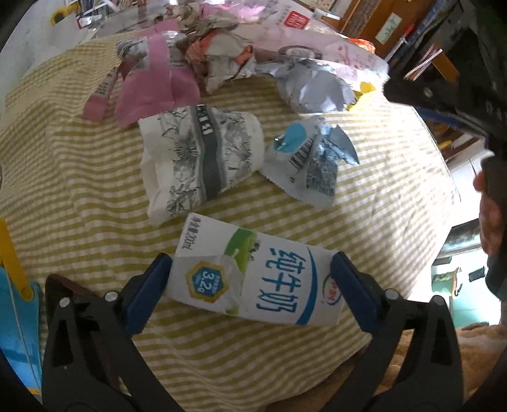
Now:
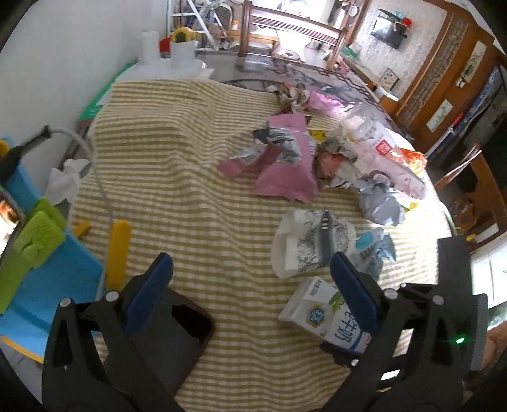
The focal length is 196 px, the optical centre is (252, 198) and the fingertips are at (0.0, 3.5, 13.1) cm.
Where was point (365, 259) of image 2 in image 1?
[303, 167]
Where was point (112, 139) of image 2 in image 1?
[7, 144]
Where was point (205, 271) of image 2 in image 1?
[78, 244]
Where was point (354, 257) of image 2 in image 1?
[283, 166]
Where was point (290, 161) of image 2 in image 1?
[141, 66]
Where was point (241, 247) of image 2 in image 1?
[112, 199]
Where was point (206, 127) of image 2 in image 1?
[81, 83]
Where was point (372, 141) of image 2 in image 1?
[276, 16]
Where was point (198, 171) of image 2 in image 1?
[61, 131]
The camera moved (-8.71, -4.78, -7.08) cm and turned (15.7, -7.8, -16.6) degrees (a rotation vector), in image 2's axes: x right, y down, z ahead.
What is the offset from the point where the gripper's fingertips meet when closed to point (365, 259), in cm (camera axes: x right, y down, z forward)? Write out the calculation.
In image 1: (303, 167)
Lens distortion: too large to triangulate
Depth ≈ 20.8 cm
Right of the camera ≈ 14.3 cm
Down from the camera ≈ 7.7 cm
From the fingertips = (right, down, depth) - fingertips = (14.3, 7.7, 20.8) - (0.0, 3.5, 13.1) = (14.3, 4.2, 7.7) cm
Would the fingertips close on that exact spot? no
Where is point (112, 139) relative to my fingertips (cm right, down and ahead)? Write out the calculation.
In image 1: (7, 144)
Lens distortion: too large to triangulate
Depth ≈ 23.1 cm
Right of the camera ≈ -21.1 cm
Down from the camera ≈ -9.0 cm
From the fingertips = (right, down, depth) - fingertips = (-21.1, -9.0, 23.1) - (0.0, 3.5, 13.1) = (-21.1, -12.5, 10.0) cm
Would the fingertips close on that exact spot? no
